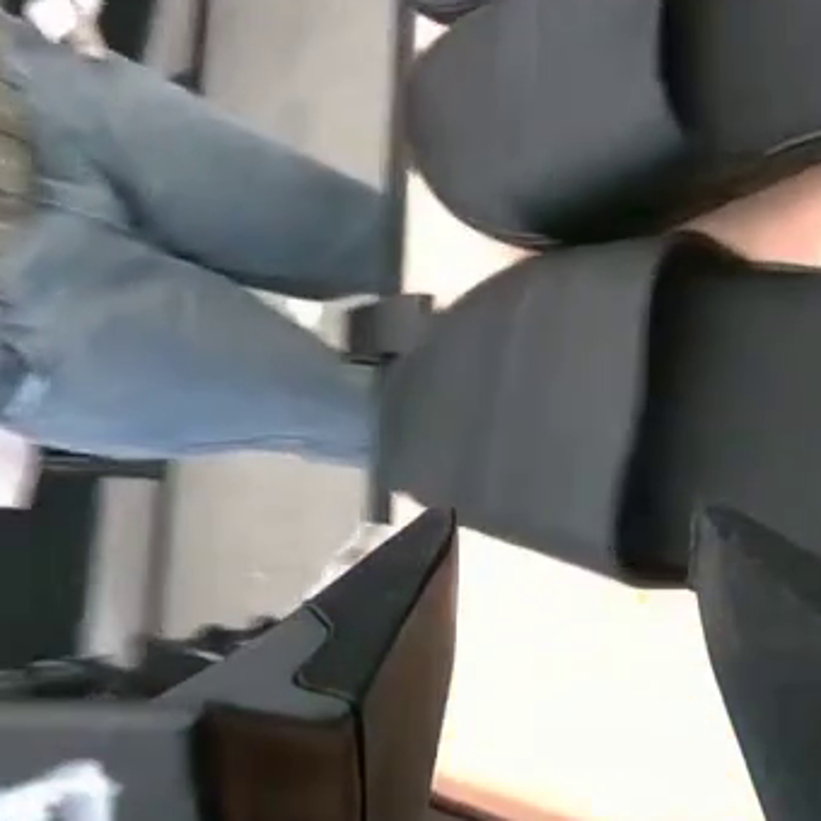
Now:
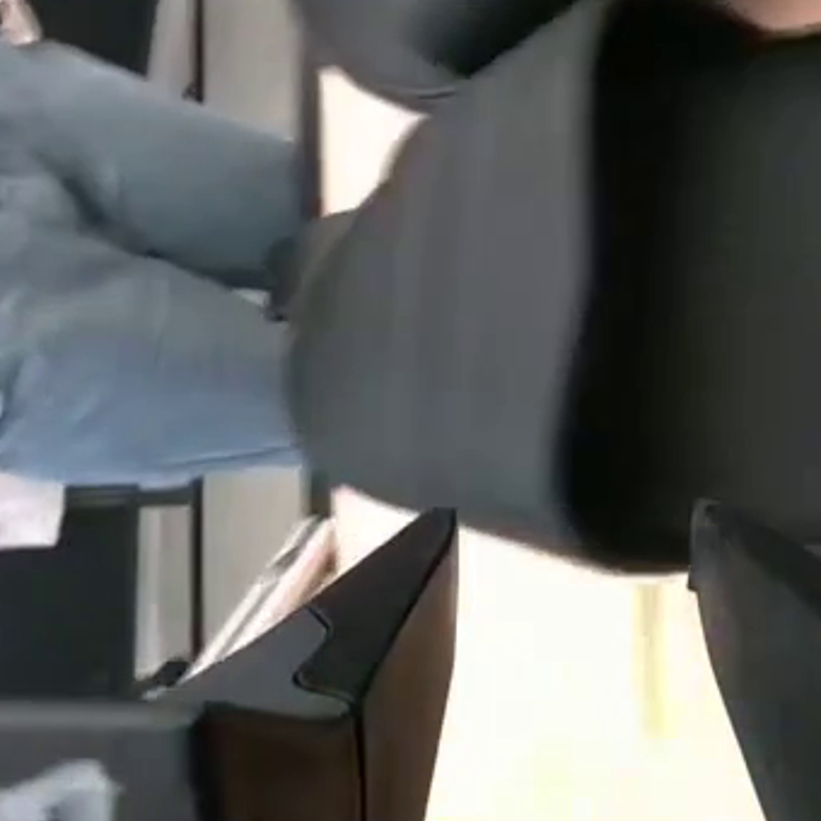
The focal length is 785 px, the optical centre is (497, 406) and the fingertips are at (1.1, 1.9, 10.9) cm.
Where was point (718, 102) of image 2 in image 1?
[722, 298]
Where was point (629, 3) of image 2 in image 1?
[677, 248]
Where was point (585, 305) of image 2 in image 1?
[640, 414]
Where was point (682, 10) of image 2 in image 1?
[711, 256]
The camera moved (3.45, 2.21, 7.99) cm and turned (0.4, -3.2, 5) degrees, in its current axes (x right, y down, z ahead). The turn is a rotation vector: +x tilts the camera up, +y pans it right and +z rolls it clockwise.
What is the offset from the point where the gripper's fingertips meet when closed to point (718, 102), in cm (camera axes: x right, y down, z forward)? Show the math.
Same point in image 1: (722, 298)
Lens distortion: small
With the camera's turn undone = (722, 298) rotated by (-0.4, 3.2, -5) degrees = (760, 280)
Disparity in y = 280 - 102 = 178 px
Pixels from centre = 280 - 406 = -126 px
Depth = (focal length * move down - pixels from centre * move ahead) / disparity = (785 * 2.21 - (-126) * 7.99) / 178 = (1734.85 - (-1006.74)) / 178 = 2741.59 / 178 = 15.4 cm
Right of the camera = (x - centre x) * depth / focal length = (718 - 497) * 15.4 / 785 = 4.3 cm
Down from the camera = (y - centre y) * depth / focal length = (102 - 406) * 15.4 / 785 = -6.0 cm
From the fingertips = (right, down, depth) - fingertips = (4.3, -6.0, 15.4) - (1.1, 1.9, 10.9) = (3.2, -7.9, 4.5) cm
Between the fingers? no
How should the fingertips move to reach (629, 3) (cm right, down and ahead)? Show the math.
Same point in image 1: (677, 248)
Lens distortion: small
With the camera's turn undone = (677, 248) rotated by (-0.4, 3.2, -5) degrees = (709, 234)
Disparity in y = 234 - 3 = 231 px
Pixels from centre = 234 - 406 = -172 px
Depth = (focal length * move down - pixels from centre * move ahead) / disparity = (785 * 2.21 - (-172) * 7.99) / 231 = (1734.85 - (-1374.28)) / 231 = 3109.13 / 231 = 13.5 cm
Right of the camera = (x - centre x) * depth / focal length = (629 - 497) * 13.5 / 785 = 2.3 cm
Down from the camera = (y - centre y) * depth / focal length = (3 - 406) * 13.5 / 785 = -6.9 cm
From the fingertips = (right, down, depth) - fingertips = (2.3, -6.9, 13.5) - (1.1, 1.9, 10.9) = (1.2, -8.8, 2.6) cm
Between the fingers? no
